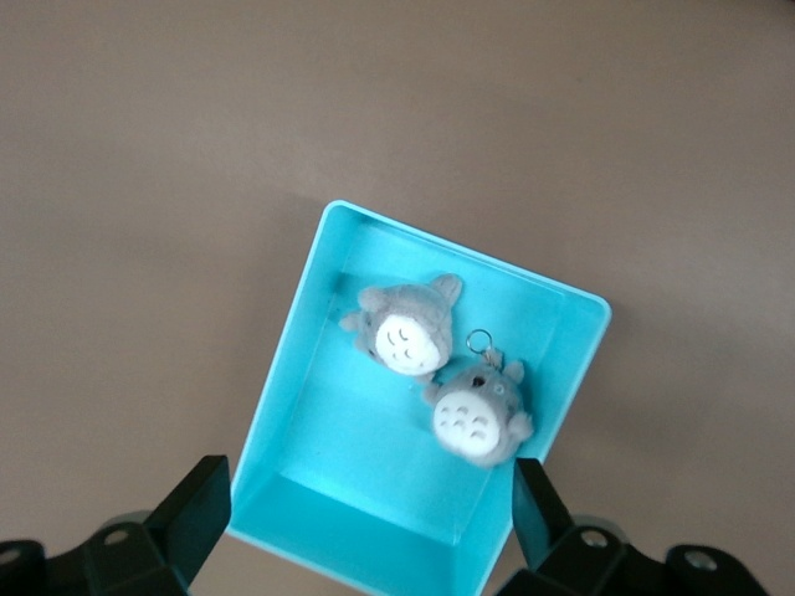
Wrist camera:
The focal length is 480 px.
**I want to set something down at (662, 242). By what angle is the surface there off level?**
0 degrees

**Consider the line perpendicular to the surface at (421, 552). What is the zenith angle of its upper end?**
85 degrees

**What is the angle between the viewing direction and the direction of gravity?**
10 degrees

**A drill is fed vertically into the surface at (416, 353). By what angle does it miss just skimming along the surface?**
65 degrees

